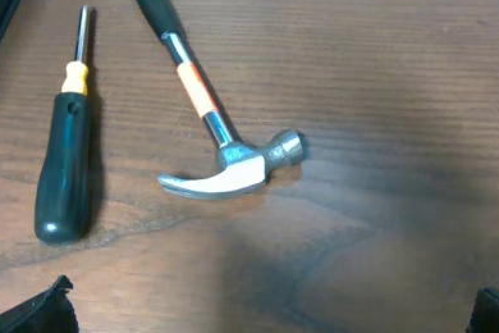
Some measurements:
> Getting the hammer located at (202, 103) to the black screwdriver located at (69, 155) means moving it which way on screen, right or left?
left
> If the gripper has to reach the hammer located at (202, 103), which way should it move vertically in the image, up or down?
up
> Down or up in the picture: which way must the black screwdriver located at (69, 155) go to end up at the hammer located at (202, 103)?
up
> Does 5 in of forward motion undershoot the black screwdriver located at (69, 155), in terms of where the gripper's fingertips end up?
No
